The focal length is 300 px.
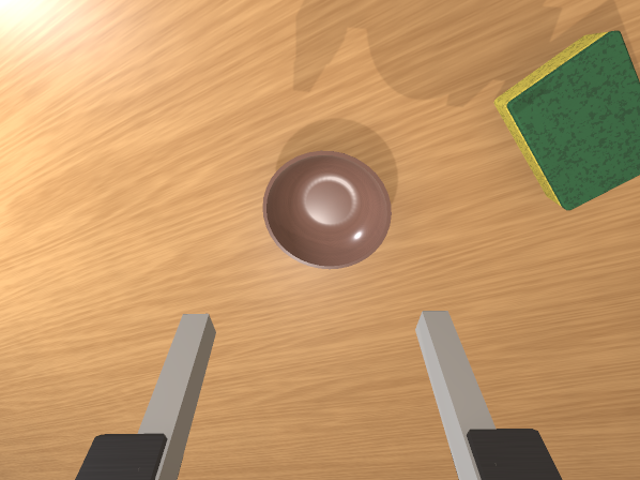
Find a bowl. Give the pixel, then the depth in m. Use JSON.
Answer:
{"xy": [326, 210], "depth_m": 0.257}

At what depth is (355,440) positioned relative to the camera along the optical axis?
0.433 m

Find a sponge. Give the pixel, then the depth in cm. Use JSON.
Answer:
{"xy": [582, 120], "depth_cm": 18.3}

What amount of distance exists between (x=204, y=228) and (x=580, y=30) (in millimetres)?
308

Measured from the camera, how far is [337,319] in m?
0.323

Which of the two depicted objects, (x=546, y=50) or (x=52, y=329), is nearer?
(x=546, y=50)

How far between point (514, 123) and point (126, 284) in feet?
1.273

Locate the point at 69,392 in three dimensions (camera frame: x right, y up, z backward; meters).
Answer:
(-0.391, -0.238, -0.466)

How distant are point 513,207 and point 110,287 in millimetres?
411

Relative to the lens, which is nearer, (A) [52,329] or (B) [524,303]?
(B) [524,303]

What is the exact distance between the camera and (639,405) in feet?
1.087

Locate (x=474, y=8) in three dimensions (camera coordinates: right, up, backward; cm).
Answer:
(9.3, 14.0, -18.4)

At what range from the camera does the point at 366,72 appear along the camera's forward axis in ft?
0.681

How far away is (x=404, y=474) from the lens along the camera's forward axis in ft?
1.512

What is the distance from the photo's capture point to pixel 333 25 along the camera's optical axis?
0.197 metres

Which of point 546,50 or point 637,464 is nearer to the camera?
point 546,50

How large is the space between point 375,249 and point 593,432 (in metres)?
0.373

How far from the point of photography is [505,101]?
0.191 m

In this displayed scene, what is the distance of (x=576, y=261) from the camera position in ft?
0.847
